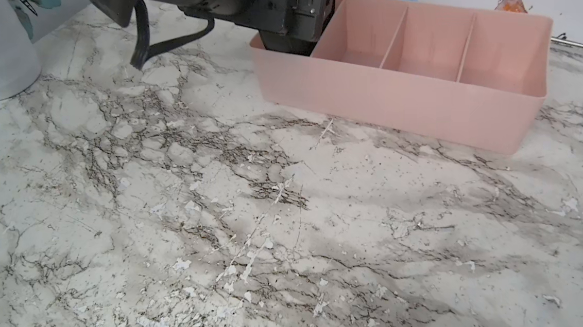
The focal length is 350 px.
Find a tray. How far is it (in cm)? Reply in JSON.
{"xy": [391, 77], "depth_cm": 33.0}
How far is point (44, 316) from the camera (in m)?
0.31
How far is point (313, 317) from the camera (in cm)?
28.2
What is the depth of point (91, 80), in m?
0.48
